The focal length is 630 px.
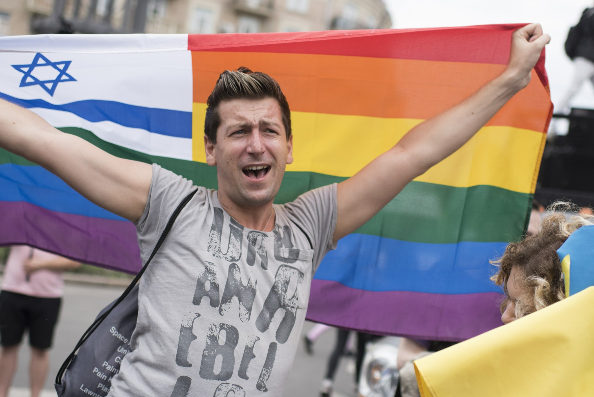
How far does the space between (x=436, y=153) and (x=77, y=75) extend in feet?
4.94

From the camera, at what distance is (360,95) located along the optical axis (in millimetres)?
2742

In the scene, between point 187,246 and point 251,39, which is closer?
point 187,246

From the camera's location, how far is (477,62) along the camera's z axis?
8.36 feet

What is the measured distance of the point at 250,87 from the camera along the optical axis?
2.08 meters

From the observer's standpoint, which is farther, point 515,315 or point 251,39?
point 251,39

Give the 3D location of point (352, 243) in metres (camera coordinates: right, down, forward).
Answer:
(0.25, 0.20, 2.83)

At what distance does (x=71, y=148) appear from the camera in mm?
1905

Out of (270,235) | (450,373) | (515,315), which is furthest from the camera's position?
(270,235)

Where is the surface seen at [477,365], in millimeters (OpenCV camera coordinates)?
(393, 364, 1339)

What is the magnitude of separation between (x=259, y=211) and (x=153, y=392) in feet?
2.15

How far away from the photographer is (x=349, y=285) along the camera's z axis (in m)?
2.82

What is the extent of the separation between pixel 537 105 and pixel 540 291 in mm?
1256

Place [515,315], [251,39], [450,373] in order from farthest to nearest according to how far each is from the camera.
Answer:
1. [251,39]
2. [515,315]
3. [450,373]

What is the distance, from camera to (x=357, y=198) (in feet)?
7.27

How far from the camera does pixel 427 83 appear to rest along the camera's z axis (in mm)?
2650

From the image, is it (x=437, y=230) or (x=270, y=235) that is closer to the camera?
(x=270, y=235)

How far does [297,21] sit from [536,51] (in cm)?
4178

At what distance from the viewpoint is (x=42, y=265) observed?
5270 mm

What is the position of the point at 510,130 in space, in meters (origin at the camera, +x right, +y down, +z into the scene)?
(0.93, -0.29, 2.69)

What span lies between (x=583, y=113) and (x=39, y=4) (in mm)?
27779

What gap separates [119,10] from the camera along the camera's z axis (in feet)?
56.5

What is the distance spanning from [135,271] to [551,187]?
457 cm
